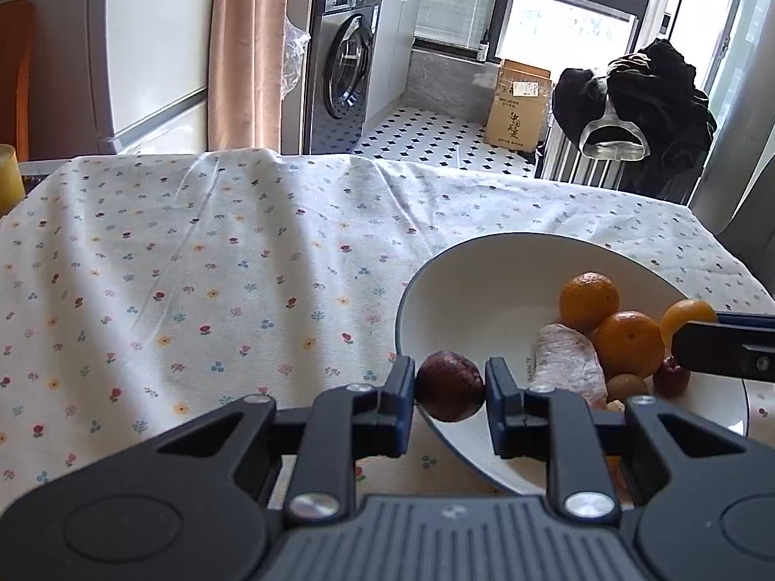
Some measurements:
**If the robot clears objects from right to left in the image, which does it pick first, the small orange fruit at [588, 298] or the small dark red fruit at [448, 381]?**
The small orange fruit

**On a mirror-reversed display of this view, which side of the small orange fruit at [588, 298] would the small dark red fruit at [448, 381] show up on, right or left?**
Right

